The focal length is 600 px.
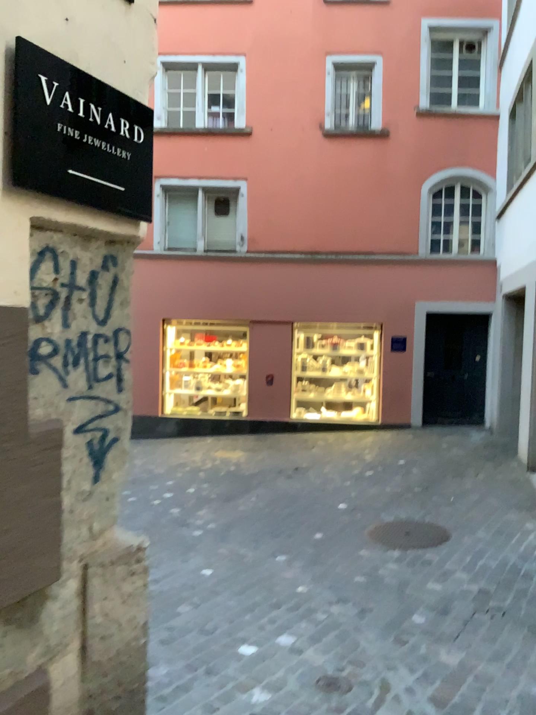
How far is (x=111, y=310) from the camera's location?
2.11 m

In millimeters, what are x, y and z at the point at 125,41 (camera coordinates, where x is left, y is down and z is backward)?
(481, -1047, -2029)

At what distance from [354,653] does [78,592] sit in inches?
71.7

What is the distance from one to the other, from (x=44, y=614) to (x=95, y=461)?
0.50 metres

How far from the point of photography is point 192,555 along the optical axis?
4773mm

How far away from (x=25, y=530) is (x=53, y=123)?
1.19 meters

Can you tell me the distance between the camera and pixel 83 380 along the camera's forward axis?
201cm

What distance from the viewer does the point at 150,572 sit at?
4.40 meters

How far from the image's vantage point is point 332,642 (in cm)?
332

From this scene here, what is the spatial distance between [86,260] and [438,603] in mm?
3194

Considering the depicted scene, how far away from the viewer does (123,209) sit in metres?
2.01

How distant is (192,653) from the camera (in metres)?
3.12

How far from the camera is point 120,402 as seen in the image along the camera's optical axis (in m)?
2.18

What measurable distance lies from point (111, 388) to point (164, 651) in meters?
1.77

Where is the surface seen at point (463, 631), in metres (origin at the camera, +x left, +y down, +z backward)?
(-1.15, 1.64, -3.48)

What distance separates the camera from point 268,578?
428 centimetres

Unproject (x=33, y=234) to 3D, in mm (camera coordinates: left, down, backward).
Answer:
(694, -342, -1772)
